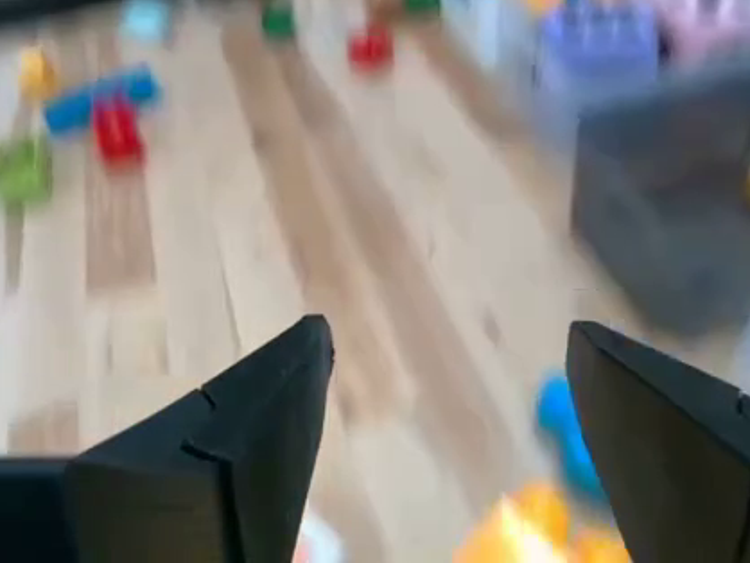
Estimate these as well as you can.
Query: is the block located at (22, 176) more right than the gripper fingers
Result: No
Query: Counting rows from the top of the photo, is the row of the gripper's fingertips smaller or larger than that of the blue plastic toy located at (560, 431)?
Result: The row number is smaller for the gripper's fingertips.
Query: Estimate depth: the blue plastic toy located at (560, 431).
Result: About 29.2 cm from the camera.
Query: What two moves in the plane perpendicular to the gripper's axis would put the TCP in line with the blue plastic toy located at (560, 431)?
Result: 7.2 cm right and 13.5 cm down to line up with the blue plastic toy located at (560, 431).
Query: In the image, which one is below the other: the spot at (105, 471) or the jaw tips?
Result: In the image, the spot at (105, 471) is below the jaw tips.
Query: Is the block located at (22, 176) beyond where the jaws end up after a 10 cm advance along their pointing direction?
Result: Yes
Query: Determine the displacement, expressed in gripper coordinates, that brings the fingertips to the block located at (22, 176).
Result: Using the gripper's own axes, the move from the fingertips to the block located at (22, 176) is 28.9 cm left, 5.0 cm down and 32.6 cm forward.
